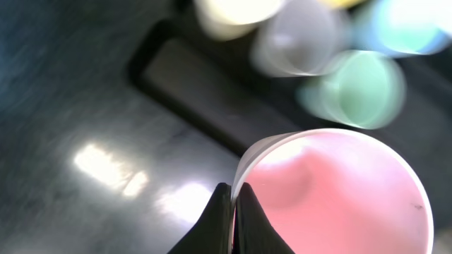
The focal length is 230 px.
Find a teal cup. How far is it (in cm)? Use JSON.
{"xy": [354, 97], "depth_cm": 26.7}
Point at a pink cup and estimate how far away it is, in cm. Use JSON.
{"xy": [337, 188], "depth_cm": 13.2}
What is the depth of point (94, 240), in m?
0.27
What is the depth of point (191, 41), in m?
0.29
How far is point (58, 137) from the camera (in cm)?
26.3
